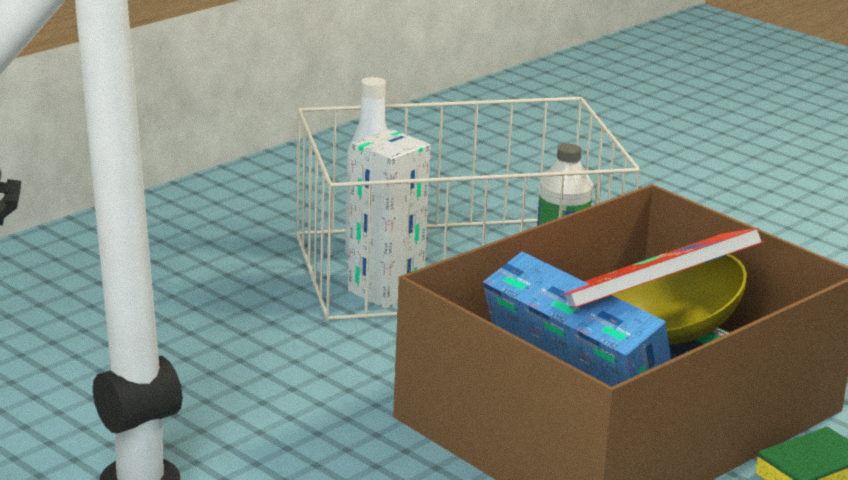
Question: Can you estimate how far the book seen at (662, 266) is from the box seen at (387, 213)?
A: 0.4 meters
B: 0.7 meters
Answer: A

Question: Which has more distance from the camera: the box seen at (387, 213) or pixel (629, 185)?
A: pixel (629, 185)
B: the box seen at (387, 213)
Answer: A

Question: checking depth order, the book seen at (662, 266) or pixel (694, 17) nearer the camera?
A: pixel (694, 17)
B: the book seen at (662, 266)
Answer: B

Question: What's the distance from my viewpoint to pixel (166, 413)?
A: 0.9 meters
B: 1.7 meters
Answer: B

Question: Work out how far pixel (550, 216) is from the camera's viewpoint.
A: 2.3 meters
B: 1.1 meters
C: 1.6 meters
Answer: A

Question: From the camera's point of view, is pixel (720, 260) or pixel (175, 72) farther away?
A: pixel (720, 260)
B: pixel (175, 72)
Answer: B

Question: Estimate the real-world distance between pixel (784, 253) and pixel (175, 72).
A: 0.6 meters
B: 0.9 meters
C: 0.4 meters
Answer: B

